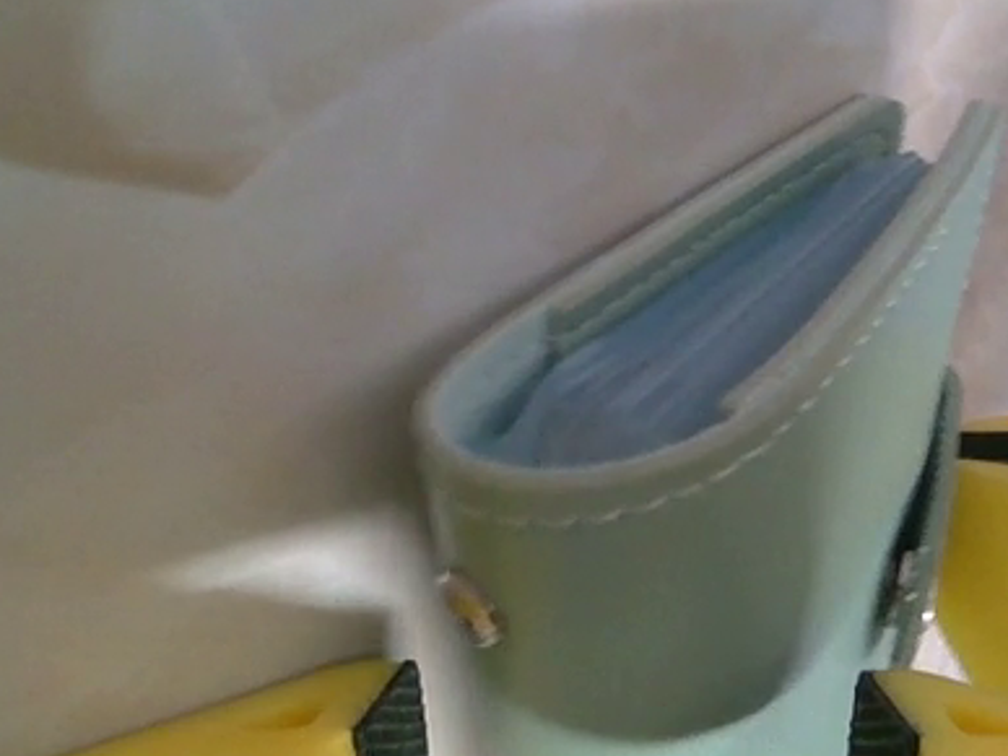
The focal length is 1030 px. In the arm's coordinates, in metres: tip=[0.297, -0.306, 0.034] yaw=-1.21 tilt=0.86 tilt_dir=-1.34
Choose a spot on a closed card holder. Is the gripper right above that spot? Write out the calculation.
Closed card holder: pixel (700, 570)
Spot straight below the gripper: (638, 714)
Offset right in the image ≈ 0.001 m
Offset up in the image ≈ 0.020 m
Image right, in the arm's axes = (cos(yaw), sin(yaw)) = (cos(-1.21), sin(-1.21)) = (0.353, -0.936)
Image up, in the arm's axes = (-sin(yaw), cos(yaw)) = (0.936, 0.353)
Move = offset right × image right + offset up × image up = 0.001 × (0.353, -0.936) + 0.020 × (0.936, 0.353) = (0.019, 0.006) m
Target = tip + move = (0.297, -0.306) + (0.019, 0.006) = (0.316, -0.300) m
Distance to move = √(0.019² + 0.006²) = 0.01992 m
Lined up (within 0.02 m)? 0.01992 < 0.02, so yes
